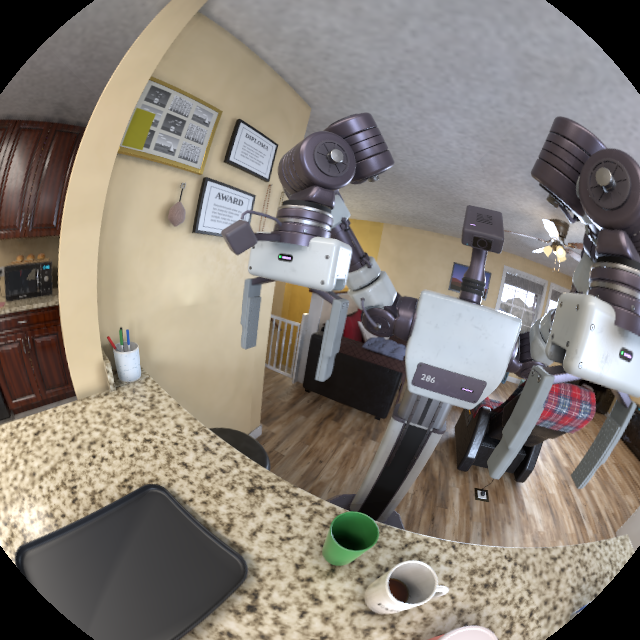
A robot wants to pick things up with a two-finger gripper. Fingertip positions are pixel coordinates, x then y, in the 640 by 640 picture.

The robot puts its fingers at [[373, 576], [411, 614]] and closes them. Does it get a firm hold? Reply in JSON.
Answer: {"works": true}

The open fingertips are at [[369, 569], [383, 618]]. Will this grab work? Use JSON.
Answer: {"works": false, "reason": "slips"}

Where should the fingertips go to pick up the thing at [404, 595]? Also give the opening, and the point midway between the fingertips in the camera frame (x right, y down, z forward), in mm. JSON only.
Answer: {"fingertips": [[375, 577], [397, 614]], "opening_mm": 90, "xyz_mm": [106, 444, 175]}

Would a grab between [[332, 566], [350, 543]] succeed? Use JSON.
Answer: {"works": true}

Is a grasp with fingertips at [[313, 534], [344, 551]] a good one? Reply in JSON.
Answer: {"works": false, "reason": "finger_hits_object"}

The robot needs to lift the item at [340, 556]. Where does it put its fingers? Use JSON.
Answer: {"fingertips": [[327, 529], [358, 564]]}

